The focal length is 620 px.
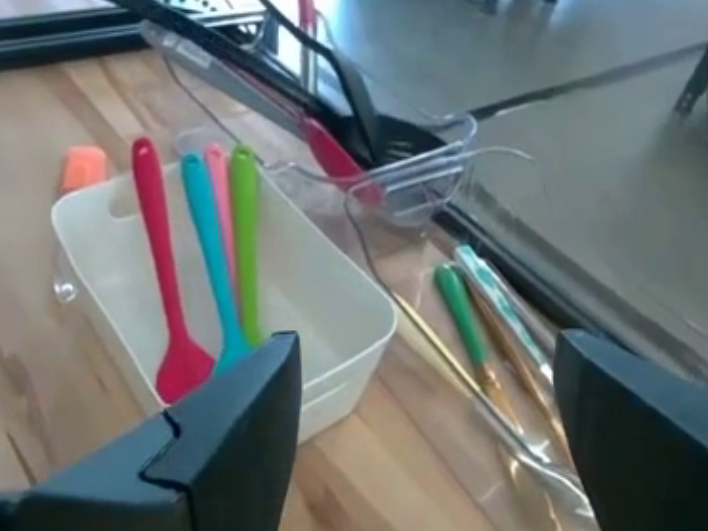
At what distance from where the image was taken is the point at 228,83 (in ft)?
1.637

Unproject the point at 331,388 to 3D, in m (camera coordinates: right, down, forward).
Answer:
(-0.012, 0.067, 0.344)

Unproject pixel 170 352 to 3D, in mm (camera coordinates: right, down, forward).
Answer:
(-109, 52, 376)

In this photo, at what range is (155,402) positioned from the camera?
0.330m

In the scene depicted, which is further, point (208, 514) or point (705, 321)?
point (705, 321)

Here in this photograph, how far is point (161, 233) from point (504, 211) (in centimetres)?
172.7

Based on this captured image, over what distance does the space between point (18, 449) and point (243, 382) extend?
0.331 meters

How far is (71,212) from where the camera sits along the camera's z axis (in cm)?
39.1

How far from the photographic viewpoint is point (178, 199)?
43.7 centimetres

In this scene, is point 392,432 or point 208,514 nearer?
point 208,514

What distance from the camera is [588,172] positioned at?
7.512 feet

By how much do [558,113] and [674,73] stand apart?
97.8 centimetres

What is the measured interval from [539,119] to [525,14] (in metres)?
1.160

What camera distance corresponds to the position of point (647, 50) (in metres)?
3.262

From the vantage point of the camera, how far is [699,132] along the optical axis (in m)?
2.656

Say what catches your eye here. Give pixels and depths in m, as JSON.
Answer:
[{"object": "red utensil", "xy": [315, 81], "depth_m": 0.514}]

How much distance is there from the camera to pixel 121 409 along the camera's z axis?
0.381 meters
